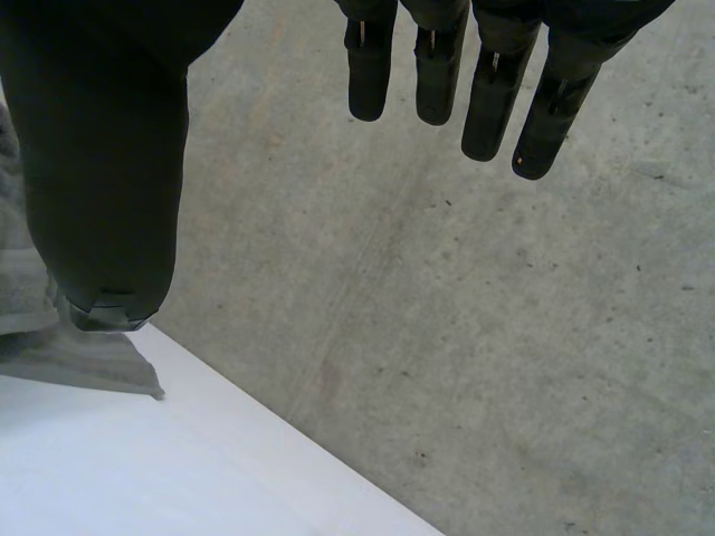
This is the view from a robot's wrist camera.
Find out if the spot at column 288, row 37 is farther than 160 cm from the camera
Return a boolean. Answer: False
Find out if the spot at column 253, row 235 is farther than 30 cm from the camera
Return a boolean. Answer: True
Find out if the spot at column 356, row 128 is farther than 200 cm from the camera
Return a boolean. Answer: False
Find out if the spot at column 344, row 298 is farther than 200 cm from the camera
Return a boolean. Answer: False
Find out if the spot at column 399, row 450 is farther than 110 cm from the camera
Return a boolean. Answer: False
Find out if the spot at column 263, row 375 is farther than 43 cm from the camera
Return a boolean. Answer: True
